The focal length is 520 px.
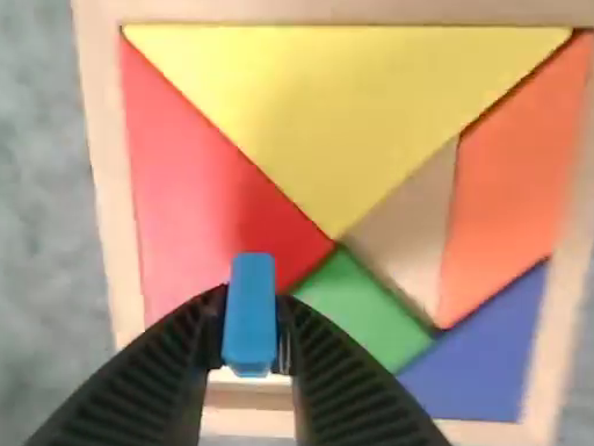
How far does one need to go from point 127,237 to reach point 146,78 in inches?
1.62

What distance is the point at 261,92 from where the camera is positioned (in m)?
0.121

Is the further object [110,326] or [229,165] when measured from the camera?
[110,326]

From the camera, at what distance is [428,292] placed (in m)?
0.135

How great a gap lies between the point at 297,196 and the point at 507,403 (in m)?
0.081

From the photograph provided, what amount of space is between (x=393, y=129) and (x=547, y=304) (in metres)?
0.060

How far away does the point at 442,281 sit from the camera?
0.134m

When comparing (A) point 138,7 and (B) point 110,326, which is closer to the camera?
(A) point 138,7

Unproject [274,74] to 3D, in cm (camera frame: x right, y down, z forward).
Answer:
(-0.5, -3.4, 12.0)

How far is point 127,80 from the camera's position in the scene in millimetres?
122

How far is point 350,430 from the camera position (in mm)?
87

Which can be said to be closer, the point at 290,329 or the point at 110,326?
the point at 290,329

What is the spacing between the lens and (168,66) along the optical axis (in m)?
0.120

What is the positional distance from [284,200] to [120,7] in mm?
57

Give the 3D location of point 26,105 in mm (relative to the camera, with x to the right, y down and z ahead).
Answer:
(-70, -30, 133)

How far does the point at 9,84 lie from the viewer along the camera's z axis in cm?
13.2

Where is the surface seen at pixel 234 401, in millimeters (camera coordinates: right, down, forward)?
(-18, 53, 155)

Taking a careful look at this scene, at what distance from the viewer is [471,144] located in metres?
0.122

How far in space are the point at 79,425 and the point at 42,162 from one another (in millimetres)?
81

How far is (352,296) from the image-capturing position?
137 millimetres

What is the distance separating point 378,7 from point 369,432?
3.36 inches
